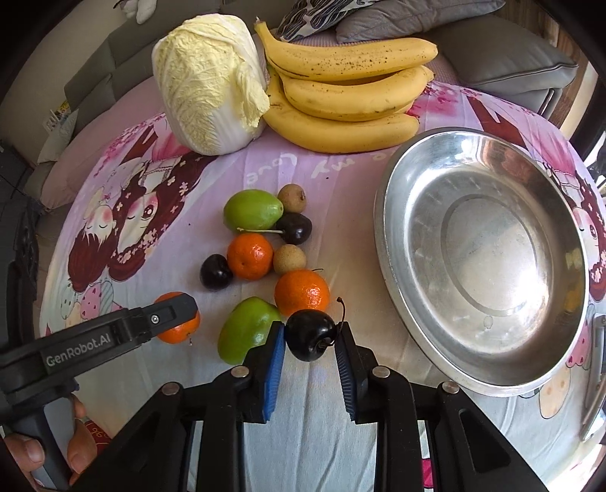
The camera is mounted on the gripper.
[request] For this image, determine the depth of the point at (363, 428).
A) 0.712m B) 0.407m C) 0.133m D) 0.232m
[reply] C
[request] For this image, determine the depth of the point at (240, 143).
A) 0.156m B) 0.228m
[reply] B
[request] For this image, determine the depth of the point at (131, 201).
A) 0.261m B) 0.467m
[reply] A
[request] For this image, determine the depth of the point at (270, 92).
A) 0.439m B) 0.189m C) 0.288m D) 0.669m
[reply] B
